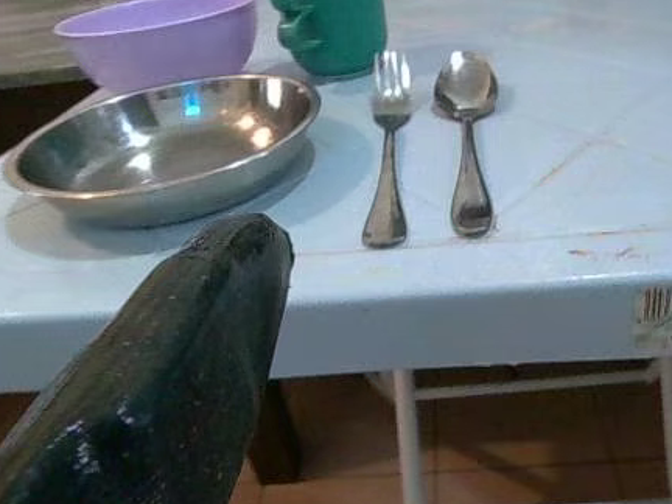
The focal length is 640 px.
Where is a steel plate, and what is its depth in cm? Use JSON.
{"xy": [165, 148], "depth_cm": 37.5}
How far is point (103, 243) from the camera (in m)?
0.295
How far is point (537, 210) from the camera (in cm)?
28.5
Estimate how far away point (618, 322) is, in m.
0.244
